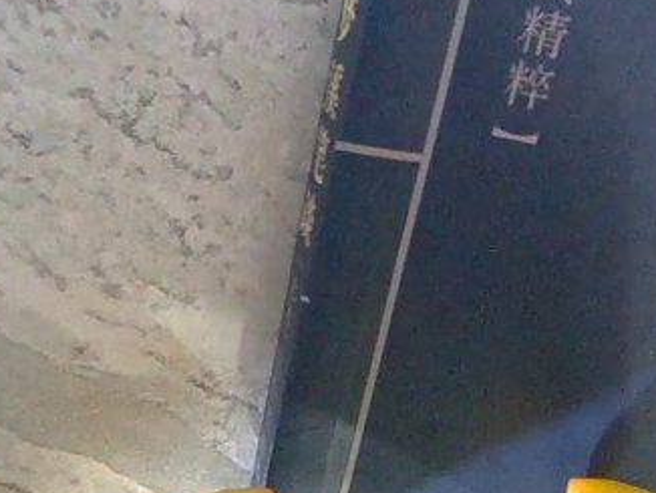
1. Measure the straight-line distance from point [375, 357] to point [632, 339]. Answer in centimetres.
3.1 cm.
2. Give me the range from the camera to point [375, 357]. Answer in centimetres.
8.9 cm.
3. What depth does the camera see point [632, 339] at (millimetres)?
91 mm.
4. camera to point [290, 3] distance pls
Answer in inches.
3.0 in.
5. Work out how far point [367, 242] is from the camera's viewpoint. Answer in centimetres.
8.4 cm.
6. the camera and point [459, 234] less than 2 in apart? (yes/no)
No.
